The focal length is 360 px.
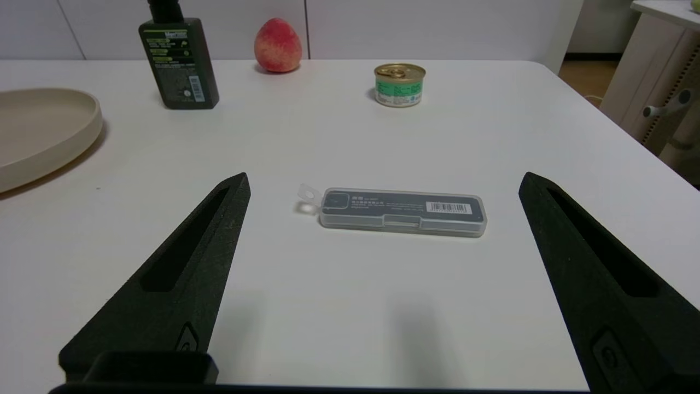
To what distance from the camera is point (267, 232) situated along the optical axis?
280 millimetres

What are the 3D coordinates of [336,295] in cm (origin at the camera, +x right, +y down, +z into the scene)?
(-1.1, 6.2, 23.4)

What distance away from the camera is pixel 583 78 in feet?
8.216

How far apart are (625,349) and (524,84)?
0.539 m

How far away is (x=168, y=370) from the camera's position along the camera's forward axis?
0.060 meters

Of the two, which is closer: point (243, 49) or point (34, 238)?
point (34, 238)

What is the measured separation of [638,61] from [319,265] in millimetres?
1898

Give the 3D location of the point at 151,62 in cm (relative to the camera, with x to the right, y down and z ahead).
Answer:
(-23.5, -16.3, 41.3)

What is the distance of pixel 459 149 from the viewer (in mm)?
383

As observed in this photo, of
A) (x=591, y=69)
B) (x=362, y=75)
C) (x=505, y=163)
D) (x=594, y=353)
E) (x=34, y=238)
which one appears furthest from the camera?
(x=591, y=69)

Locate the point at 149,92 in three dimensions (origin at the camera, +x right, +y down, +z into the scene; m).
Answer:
(-0.289, -0.155, 0.501)

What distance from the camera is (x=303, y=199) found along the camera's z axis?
31.3 centimetres

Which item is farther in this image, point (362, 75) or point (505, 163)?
point (362, 75)

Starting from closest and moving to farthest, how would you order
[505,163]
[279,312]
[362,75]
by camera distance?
[279,312] < [505,163] < [362,75]

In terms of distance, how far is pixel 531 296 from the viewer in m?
0.235

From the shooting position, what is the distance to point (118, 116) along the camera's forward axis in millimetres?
440

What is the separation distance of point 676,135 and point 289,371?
152.3 cm

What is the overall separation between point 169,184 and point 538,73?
1.829 ft

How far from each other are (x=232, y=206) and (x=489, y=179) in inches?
11.17

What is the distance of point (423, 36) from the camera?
59.9 cm

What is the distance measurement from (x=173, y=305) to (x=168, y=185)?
288mm

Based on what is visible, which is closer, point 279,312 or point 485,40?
point 279,312

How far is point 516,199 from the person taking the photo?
31.5 cm
